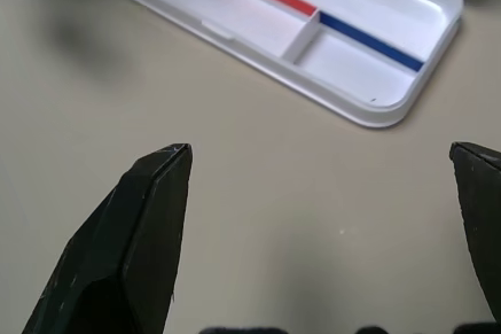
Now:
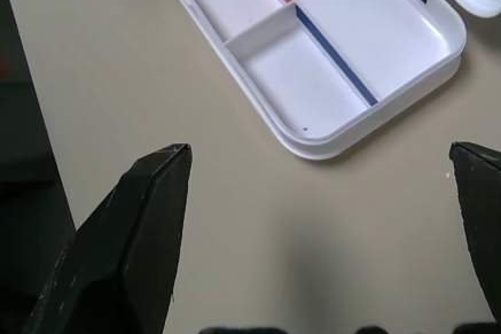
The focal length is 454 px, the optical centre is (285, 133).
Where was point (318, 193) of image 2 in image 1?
[189, 282]
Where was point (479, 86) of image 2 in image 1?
[336, 177]
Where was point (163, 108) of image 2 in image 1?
[46, 201]
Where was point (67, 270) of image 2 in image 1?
on the gripper
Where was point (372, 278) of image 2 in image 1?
out of view
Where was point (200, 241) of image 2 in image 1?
out of view
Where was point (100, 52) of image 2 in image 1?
out of view
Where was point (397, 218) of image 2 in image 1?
[260, 304]
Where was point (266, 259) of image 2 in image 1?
out of view
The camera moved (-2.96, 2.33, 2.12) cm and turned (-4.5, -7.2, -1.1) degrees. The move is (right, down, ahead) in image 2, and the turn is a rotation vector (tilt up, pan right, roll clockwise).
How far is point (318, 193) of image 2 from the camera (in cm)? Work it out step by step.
Match in image 1: (189, 282)
Lens distortion: small
Without the rotation = (189, 282) rotated by (4.5, 7.2, 1.1) degrees = (246, 240)
Parallax in x = 246 - 318 = -72 px
Pixels from centre = 246 - 285 = -39 px
Depth = (focal length × move right - pixels from centre × move ahead) / parallax = (454 × (-2.96) - (-39) × 2.12) / (-72) = (-1343.84 - (-82.68)) / (-72) = -1261.16 / (-72) = 17.5 cm
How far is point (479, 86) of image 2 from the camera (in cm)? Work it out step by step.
Match in image 1: (336, 177)
Lens distortion: small
Without the rotation = (336, 177) rotated by (4.5, 7.2, 1.1) degrees = (394, 143)
Parallax in x = 394 - 479 = -85 px
Pixels from centre = 394 - 285 = 109 px
Depth = (focal length × move right - pixels from centre × move ahead) / parallax = (454 × (-2.96) - 109 × 2.12) / (-85) = (-1343.84 - 231.08) / (-85) = -1574.92 / (-85) = 18.5 cm
